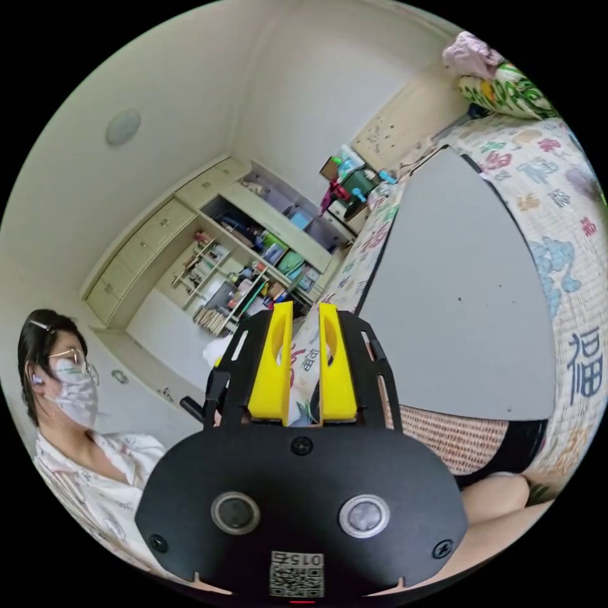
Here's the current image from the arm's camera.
The camera depth at point <392, 158> is 1.78 m.
The camera depth at point <415, 340> is 0.38 m.
Measured from the camera, the closer of point <432, 288> and point <328, 210> is point <432, 288>.
Along the camera's viewing axis, point <261, 227> is 3.29 m out.
The camera is separated from point <344, 214> by 2.64 m.
From the lens, point <265, 180> is about 3.34 m away.
